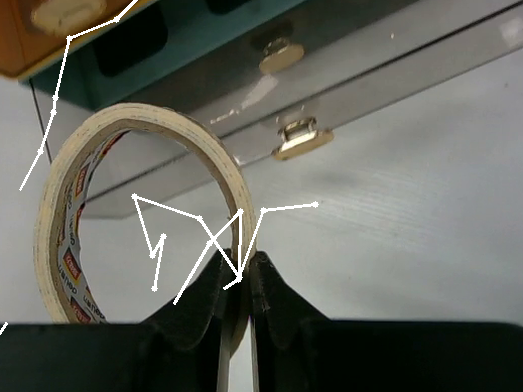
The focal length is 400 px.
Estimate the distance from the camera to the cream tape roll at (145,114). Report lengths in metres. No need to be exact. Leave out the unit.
0.13
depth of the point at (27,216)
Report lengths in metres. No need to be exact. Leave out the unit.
0.46
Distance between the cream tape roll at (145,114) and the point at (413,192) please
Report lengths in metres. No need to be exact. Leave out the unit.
0.27
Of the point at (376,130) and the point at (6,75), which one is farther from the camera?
point at (376,130)
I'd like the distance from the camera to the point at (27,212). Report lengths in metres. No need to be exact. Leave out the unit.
0.46
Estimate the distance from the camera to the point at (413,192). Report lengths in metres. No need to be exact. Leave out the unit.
0.34
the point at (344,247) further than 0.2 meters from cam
Yes.
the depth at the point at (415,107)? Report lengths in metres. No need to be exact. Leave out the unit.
0.35
